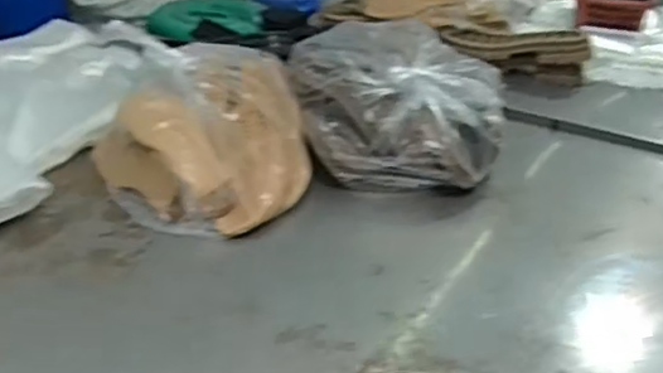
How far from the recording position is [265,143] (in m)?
1.08

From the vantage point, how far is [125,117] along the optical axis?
3.547 ft

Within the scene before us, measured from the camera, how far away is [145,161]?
1047 mm

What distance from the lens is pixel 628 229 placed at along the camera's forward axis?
3.209ft

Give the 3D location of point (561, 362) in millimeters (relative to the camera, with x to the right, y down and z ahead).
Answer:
(235, 180, 802)

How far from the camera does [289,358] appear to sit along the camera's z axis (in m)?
0.81

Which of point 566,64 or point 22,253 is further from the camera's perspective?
point 566,64

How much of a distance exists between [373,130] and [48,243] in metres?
0.43

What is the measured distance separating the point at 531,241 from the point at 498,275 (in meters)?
0.08

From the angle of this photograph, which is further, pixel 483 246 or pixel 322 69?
pixel 322 69

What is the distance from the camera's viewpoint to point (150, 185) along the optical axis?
1.04 meters

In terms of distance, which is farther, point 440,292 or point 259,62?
point 259,62

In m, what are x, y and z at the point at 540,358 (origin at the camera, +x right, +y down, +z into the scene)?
(0.214, 0.177, 0.807)

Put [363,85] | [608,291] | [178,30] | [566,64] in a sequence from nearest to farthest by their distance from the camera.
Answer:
[608,291] → [363,85] → [566,64] → [178,30]

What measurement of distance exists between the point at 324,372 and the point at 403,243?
23.8 cm

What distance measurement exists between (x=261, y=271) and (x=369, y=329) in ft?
0.51

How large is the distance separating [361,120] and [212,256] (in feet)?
0.89

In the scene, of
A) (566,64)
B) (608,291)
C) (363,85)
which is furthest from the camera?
(566,64)

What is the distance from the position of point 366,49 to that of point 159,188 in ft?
1.08

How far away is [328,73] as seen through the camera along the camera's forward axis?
3.681 feet

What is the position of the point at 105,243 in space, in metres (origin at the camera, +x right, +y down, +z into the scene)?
(-0.276, 0.070, 0.988)

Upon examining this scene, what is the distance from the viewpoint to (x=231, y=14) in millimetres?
1592

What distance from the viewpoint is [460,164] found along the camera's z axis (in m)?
1.02
